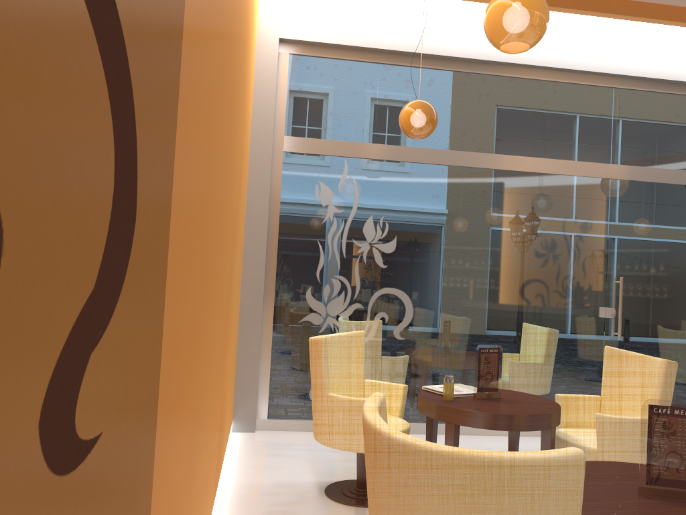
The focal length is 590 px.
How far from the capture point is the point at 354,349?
13.8 ft

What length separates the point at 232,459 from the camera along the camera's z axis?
4397 millimetres

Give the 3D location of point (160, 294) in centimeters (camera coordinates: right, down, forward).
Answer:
(-36, 7, 117)

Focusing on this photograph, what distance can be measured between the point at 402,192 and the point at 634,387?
2.55 meters

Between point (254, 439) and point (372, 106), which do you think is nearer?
point (254, 439)

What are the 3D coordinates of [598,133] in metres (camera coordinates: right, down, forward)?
(2.49, -1.21, 5.79)

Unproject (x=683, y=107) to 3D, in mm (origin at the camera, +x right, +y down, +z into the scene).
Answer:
(3390, -1490, 5913)

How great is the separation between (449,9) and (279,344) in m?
3.40

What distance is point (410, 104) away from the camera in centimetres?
449

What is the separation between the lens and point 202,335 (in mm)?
2061

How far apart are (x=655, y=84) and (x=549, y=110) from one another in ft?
3.77

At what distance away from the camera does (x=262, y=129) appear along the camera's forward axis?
5.27m

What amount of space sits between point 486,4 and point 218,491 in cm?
450

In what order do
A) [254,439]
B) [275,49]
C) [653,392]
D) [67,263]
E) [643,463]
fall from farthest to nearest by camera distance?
[275,49] → [254,439] → [653,392] → [643,463] → [67,263]

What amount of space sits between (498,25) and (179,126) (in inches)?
76.6

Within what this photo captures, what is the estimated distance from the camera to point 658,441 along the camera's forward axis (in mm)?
2060

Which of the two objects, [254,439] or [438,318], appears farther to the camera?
[438,318]

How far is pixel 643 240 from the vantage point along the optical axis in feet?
19.1

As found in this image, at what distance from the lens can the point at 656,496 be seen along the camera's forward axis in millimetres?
2051

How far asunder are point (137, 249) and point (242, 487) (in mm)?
3279

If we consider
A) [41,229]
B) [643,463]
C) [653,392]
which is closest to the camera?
[41,229]

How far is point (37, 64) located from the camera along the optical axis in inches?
19.8

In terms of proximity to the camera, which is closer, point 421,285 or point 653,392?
point 653,392
